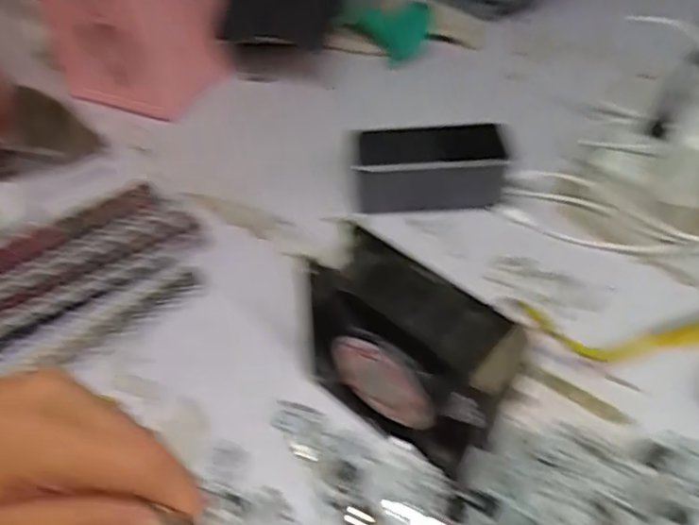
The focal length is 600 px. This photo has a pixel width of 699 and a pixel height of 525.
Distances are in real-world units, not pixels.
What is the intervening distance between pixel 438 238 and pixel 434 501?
0.732 feet

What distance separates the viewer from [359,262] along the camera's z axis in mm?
311

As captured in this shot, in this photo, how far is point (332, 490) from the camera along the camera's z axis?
33.6 cm

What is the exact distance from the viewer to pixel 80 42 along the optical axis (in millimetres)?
566

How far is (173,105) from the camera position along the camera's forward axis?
719 millimetres

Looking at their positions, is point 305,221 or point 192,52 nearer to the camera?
point 305,221

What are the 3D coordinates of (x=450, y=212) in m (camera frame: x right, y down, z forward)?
(0.084, -0.041, 0.501)

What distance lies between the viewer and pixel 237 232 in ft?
1.59

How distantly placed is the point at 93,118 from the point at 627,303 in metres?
0.50

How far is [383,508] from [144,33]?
0.50 metres

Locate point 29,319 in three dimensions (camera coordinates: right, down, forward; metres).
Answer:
(-0.217, 0.039, 0.408)

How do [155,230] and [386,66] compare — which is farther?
[386,66]

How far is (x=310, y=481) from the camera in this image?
13.38 inches

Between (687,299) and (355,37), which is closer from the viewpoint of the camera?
(687,299)

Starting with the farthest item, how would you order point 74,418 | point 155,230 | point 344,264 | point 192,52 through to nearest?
point 192,52
point 155,230
point 344,264
point 74,418

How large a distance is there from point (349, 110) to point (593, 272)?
0.37 metres

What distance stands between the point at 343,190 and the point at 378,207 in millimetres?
32

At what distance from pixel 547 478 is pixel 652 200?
0.821 feet

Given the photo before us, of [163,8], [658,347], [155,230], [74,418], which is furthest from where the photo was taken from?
[163,8]

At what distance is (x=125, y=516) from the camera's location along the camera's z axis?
232 millimetres

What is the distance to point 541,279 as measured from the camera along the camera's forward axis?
0.45 meters

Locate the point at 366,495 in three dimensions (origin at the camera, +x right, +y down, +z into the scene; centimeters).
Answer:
(0.9, 12.9, 33.3)

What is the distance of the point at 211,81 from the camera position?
0.65m
